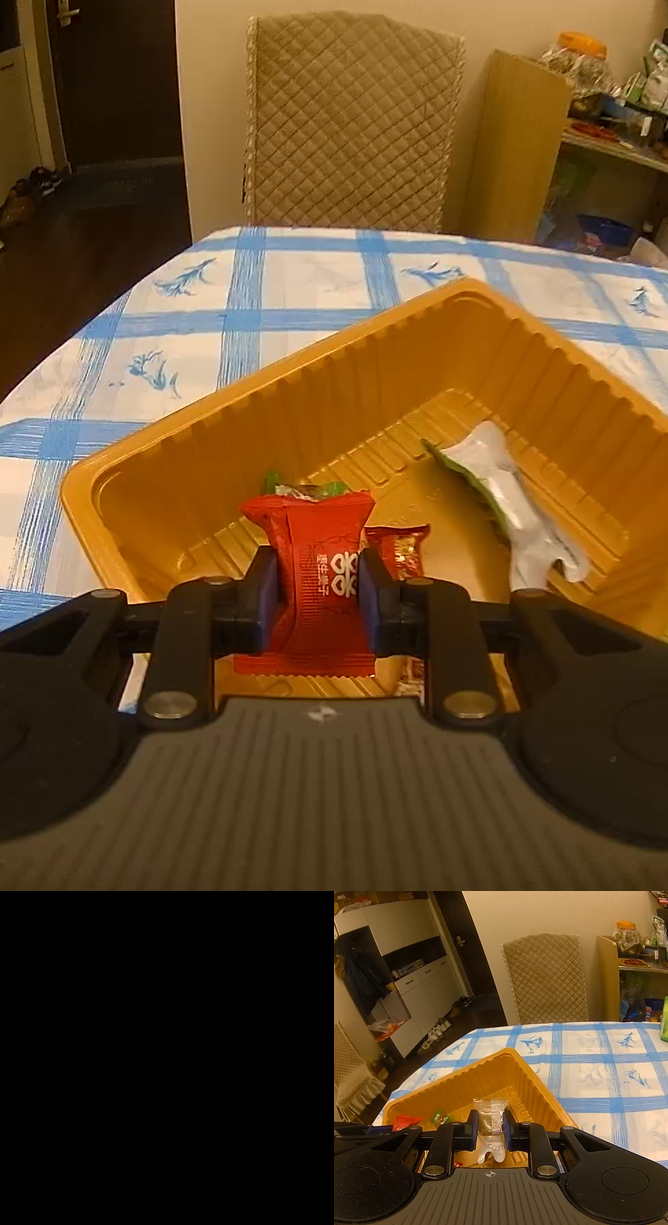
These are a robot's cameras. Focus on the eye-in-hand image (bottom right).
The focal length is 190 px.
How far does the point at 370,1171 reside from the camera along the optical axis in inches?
1.75

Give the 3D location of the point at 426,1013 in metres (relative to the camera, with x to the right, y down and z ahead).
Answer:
(-0.946, -0.581, 2.308)

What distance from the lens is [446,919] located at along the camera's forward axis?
2.390 metres

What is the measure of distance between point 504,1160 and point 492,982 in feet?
9.834

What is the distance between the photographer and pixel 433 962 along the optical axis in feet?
7.748

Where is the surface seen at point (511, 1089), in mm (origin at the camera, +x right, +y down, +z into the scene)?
(20, 58, 351)

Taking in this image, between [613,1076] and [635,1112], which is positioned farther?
[613,1076]

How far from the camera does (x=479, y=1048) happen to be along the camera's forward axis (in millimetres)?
495

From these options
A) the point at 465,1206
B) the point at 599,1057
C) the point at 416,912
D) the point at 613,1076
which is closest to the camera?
the point at 465,1206

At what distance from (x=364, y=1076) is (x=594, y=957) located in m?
1.919

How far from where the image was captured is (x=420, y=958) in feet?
7.616

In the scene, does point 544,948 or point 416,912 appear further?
point 416,912

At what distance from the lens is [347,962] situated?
1366 mm

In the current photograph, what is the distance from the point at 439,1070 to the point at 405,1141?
1.351 ft

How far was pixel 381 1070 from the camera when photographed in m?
1.884

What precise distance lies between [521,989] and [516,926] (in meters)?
0.423

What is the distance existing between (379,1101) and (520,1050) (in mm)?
1632

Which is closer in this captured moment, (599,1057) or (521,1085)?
(521,1085)

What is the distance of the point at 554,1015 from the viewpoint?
1066 millimetres

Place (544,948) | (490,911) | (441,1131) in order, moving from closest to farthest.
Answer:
(441,1131)
(544,948)
(490,911)

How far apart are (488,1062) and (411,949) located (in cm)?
260.5

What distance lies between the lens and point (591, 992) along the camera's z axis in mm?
1095

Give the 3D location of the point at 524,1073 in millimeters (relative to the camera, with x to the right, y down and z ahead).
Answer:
(36, 23, 289)
